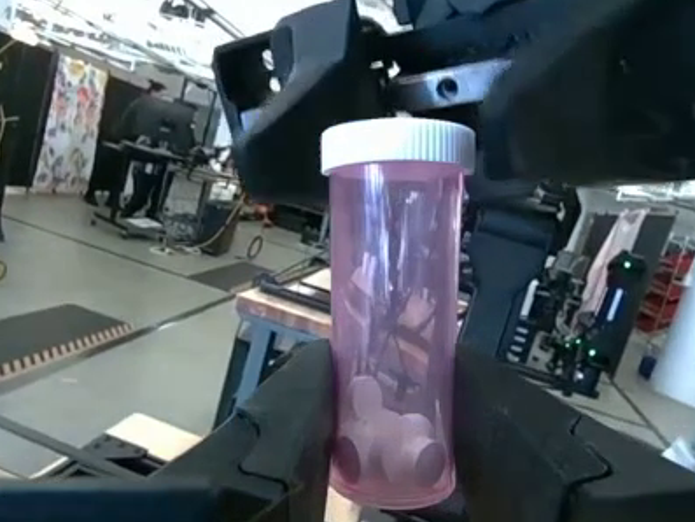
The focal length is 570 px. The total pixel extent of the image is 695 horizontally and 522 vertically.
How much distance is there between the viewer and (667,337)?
491.6 cm

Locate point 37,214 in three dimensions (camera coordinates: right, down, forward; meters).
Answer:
(-3.091, -0.461, 5.627)

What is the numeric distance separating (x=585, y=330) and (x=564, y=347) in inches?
4.76

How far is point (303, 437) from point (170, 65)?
6261 millimetres

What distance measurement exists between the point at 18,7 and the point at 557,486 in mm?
6409

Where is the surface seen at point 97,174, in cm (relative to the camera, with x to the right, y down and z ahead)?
(-269.8, -93.2, 610.2)

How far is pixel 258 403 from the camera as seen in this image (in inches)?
3.01

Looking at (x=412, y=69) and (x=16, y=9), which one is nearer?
(x=412, y=69)

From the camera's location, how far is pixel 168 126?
579.8cm

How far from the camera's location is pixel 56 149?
5718mm

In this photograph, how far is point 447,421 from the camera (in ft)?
0.312

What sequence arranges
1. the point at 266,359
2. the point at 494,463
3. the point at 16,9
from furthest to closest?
the point at 16,9, the point at 266,359, the point at 494,463

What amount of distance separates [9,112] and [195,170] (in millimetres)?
1905

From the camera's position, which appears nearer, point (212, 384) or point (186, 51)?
point (212, 384)

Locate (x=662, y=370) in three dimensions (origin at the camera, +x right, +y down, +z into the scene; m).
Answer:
(2.702, 0.940, 4.819)

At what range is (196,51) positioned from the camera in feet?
18.710

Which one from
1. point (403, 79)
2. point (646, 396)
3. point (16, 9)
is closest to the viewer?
point (403, 79)

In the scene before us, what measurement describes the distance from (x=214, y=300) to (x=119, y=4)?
3231 mm

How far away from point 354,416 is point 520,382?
0.090 feet

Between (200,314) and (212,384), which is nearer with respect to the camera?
(212,384)

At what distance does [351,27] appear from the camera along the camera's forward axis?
16.1cm

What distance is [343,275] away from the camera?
9.7 cm

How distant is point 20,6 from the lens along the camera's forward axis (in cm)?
520.5
